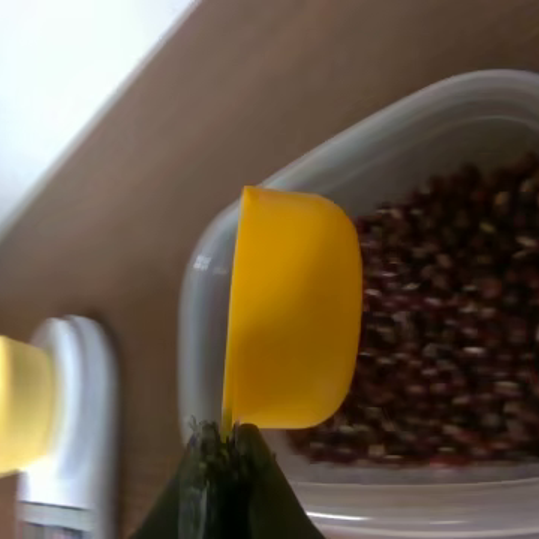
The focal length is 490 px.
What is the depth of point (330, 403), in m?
0.11
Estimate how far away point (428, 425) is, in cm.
16.3
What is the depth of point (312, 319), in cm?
10.7
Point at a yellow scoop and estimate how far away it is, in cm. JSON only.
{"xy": [295, 271], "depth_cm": 10.9}
